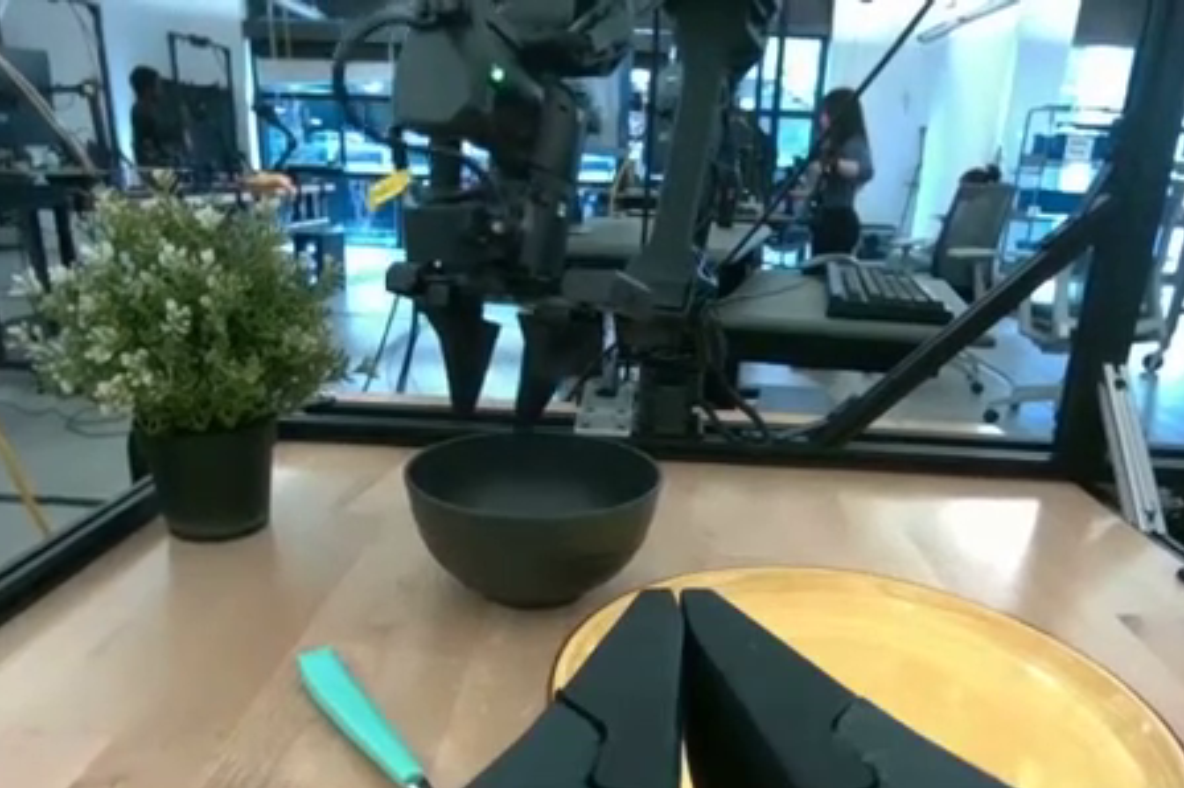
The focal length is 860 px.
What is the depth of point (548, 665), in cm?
44.2
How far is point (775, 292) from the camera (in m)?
1.270
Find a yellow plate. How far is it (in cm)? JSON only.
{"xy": [963, 672], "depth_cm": 43.1}
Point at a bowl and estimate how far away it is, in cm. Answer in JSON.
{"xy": [558, 524], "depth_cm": 44.1}
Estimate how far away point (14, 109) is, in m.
3.635
